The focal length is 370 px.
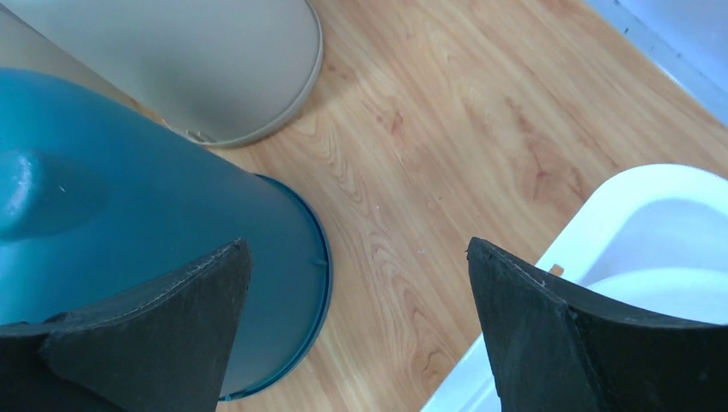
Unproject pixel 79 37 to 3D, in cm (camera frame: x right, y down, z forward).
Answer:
(-22.1, -13.1, 28.7)

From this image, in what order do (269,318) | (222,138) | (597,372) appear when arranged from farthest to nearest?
(222,138) > (269,318) > (597,372)

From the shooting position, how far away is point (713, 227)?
19.2cm

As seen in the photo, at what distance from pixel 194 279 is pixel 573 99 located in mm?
397

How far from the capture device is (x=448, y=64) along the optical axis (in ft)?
1.36

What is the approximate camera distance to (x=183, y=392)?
0.08 metres

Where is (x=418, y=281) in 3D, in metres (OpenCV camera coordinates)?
(0.057, 0.076, 0.361)

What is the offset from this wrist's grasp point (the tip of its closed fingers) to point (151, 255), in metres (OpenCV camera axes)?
(-0.100, 0.008, 0.036)

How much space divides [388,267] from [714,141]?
318 millimetres

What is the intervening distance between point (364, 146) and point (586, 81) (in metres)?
0.24

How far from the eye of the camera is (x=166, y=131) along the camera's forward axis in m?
0.23

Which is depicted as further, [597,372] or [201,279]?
[201,279]

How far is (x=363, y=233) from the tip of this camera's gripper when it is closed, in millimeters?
238

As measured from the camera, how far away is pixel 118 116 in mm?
199

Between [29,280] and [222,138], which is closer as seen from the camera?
[29,280]

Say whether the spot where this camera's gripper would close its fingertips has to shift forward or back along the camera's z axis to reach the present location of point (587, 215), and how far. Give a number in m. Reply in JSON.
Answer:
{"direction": "forward", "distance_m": 0.058}

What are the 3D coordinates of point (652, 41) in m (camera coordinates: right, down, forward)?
(0.294, -0.163, 0.366)

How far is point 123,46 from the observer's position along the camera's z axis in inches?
11.71

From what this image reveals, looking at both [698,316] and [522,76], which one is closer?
[698,316]

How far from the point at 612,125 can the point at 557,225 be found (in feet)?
0.37

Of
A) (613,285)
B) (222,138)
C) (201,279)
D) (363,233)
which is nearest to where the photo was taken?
(201,279)

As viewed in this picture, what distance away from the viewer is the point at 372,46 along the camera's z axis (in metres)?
0.44

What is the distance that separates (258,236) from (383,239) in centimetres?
14.9

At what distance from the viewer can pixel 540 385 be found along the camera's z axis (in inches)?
3.13

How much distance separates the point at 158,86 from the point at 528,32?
1.274 feet

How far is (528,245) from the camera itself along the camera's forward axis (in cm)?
34.5

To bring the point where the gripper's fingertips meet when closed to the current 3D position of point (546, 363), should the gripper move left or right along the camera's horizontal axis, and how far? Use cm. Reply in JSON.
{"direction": "right", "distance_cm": 4.5}
